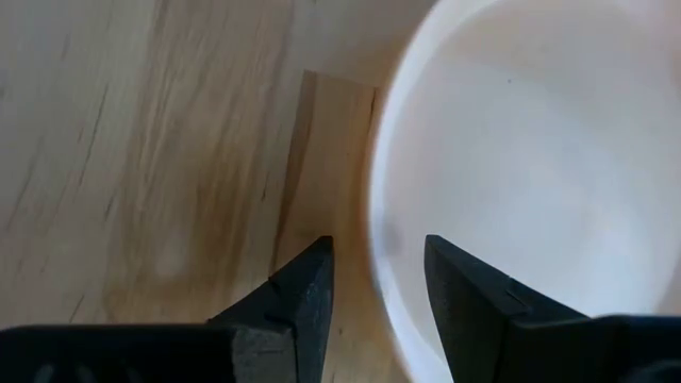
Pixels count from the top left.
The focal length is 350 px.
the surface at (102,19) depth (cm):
9.4
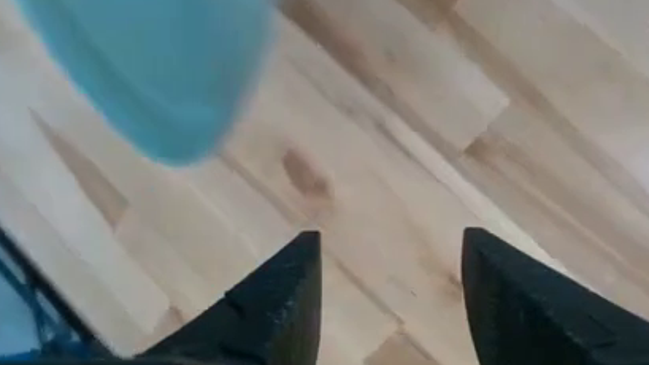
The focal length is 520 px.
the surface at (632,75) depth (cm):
21.1
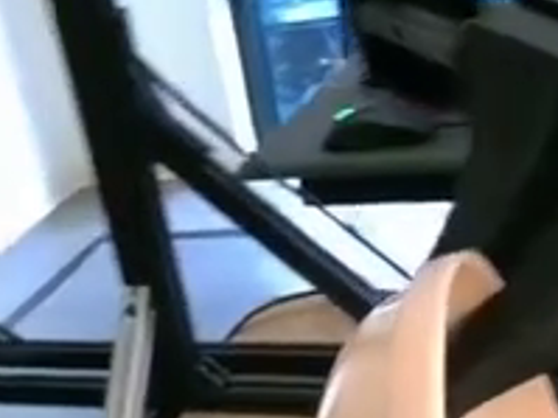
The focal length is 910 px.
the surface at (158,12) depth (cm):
369.1
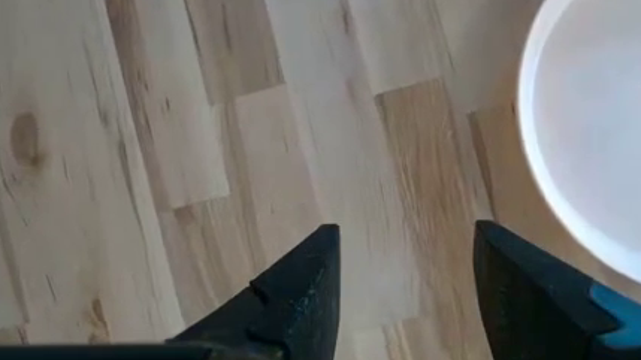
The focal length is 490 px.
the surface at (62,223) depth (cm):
28.7
